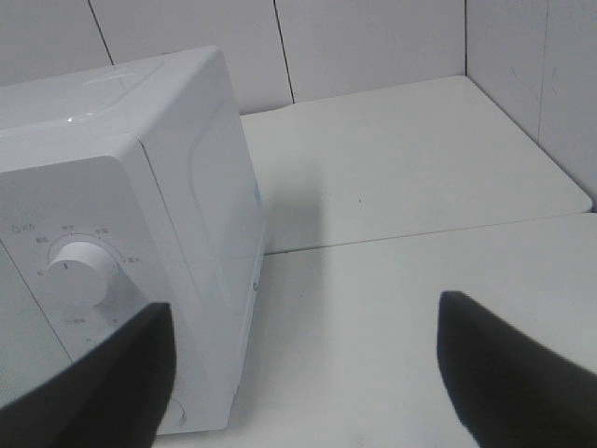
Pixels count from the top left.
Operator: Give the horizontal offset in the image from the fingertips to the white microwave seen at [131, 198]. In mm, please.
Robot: left 93 mm
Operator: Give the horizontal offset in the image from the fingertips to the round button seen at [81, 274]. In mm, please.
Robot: left 124 mm
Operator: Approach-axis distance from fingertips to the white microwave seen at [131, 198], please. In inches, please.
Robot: 6.0 in
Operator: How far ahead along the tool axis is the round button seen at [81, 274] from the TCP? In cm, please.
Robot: 14.2 cm
